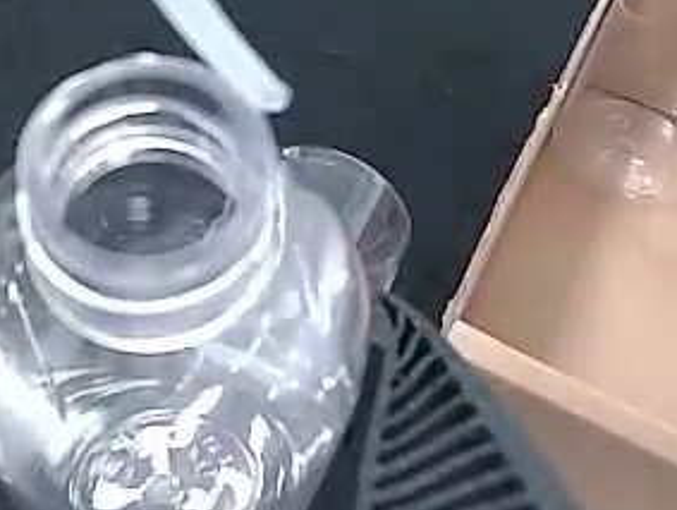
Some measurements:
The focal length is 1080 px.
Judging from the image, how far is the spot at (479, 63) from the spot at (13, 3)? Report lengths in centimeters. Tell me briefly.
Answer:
13.6 centimetres
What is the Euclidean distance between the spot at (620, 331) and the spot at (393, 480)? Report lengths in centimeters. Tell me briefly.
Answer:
Close to 17.6 centimetres.
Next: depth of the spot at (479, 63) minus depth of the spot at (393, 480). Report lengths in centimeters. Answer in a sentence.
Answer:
It's 20.9 centimetres deeper.
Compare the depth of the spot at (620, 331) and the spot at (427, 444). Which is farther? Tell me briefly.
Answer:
The spot at (620, 331), by depth.
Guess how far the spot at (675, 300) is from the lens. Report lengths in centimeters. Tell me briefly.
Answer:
28.0 centimetres or so.
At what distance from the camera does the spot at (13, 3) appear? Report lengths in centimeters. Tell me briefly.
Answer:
Around 30.0 centimetres.
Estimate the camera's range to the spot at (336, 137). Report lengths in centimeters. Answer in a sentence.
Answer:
The camera is 29.2 centimetres from the spot at (336, 137).
